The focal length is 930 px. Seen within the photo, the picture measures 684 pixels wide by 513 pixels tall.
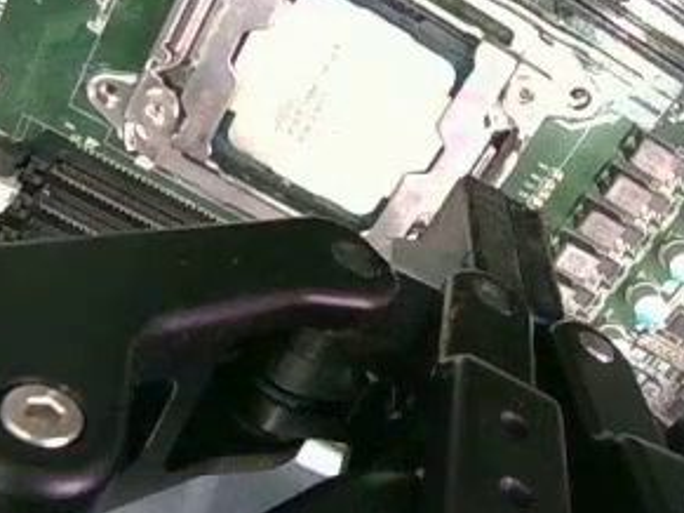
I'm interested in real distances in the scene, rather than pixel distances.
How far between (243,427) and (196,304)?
23 mm

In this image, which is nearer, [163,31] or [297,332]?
[297,332]

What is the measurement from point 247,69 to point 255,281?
12.3 cm

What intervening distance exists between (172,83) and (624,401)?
0.142 m

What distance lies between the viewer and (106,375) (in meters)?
0.078

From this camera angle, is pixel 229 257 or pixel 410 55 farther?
pixel 410 55

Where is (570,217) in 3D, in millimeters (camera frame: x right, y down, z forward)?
(57, -10, 229)

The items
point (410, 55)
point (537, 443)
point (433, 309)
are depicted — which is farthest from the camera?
point (410, 55)

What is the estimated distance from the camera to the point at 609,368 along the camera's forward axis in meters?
0.119

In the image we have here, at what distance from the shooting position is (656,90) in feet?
0.697

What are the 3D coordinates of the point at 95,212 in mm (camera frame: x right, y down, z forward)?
(-61, -11, 239)

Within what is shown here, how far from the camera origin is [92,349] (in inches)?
3.16

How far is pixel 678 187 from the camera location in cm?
22.3

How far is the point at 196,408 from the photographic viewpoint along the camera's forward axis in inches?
4.18

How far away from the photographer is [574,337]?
122mm

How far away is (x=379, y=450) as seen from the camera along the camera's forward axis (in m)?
0.107

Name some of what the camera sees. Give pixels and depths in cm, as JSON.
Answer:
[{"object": "cpu", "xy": [337, 102], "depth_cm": 21.3}]

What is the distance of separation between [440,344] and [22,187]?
0.150 m
